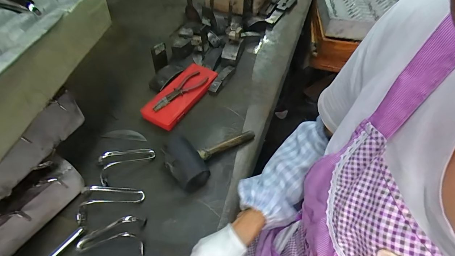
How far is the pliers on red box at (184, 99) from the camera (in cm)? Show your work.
Edges: (151, 123), (207, 67)
Physical size ≈ 22.9 cm
Apparent size = √((207 - 151)² + (123 - 67)²) = 79 px
Focal length ≈ 240 px
Depth = focal length · physical size / apparent size = 240 · 22.9 / 79 = 69.6 cm
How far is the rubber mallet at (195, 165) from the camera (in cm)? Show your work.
Edges: (186, 191), (250, 131)
Physical size ≈ 21.2 cm
Apparent size = √((250 - 186)² + (191 - 131)²) = 88 px
Depth = focal length · physical size / apparent size = 240 · 21.2 / 88 = 57.8 cm
